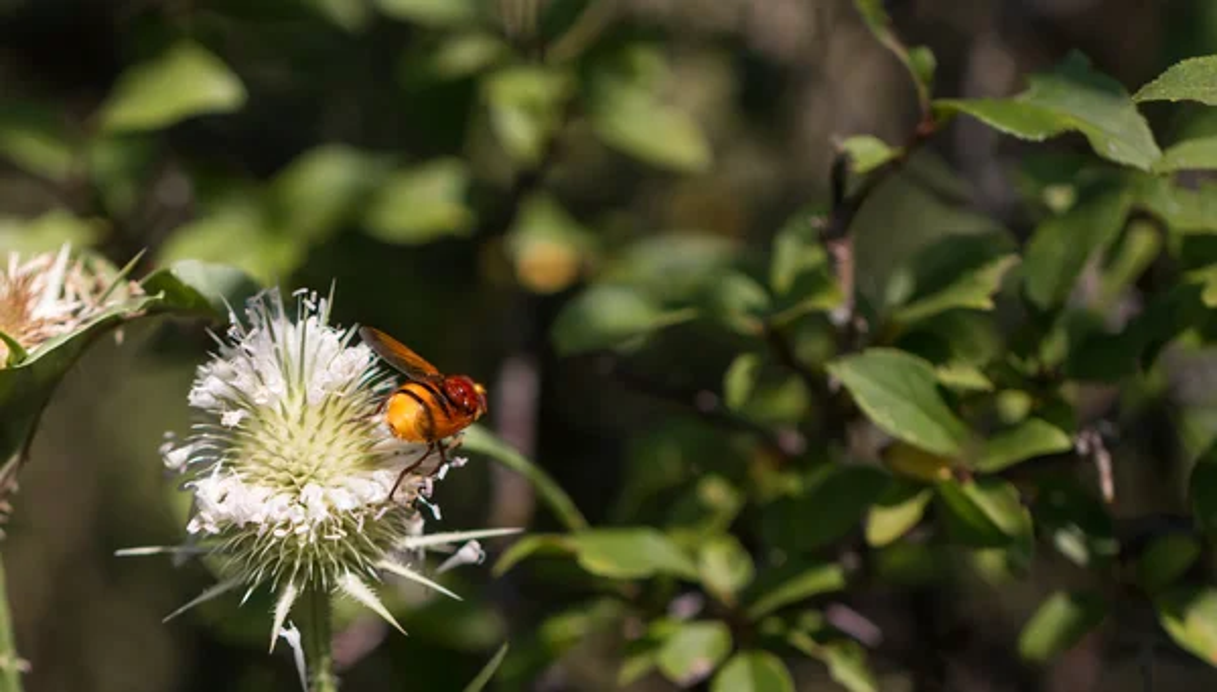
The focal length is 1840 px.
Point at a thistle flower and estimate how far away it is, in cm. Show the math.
Location: (303, 465)
Edge pixels: (234, 315), (392, 624)
Span in pixels = √((392 - 234)² + (624 - 315)²) = 347 px
Real span ≈ 4.3 cm
Distance from the camera = focal length × real span / span in pixels = 1840 × 4.3 / 347 = 22.8 cm
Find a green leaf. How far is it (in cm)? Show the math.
Location: (1069, 112)
Edge pixels: (938, 100), (1149, 126)
Span in pixels = √((1149 - 938)² + (126 - 100)²) = 213 px
Real span ≈ 2.6 cm
Distance from the camera = focal length × real span / span in pixels = 1840 × 2.6 / 213 = 22.5 cm
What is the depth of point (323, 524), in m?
0.225
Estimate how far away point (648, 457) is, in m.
0.295
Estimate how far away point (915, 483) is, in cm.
25.2
